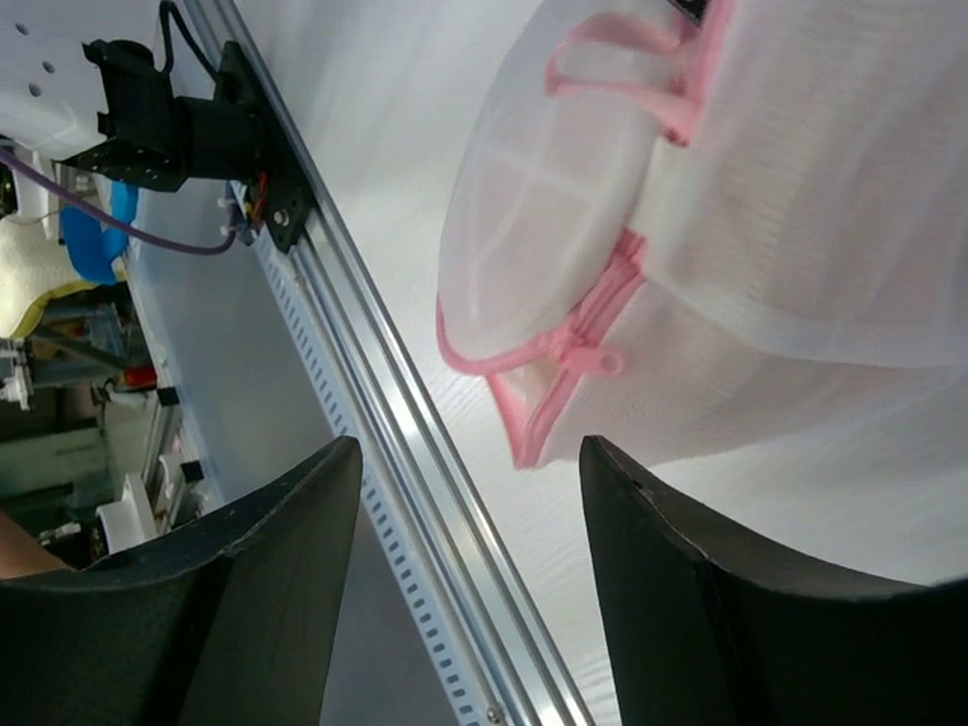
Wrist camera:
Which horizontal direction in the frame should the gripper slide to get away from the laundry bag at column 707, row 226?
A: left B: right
A
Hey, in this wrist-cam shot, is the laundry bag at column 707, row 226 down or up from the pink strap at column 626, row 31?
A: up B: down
B
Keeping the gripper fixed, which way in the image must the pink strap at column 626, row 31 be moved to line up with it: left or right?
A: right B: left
B
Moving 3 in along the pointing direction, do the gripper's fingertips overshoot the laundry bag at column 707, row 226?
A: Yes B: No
A
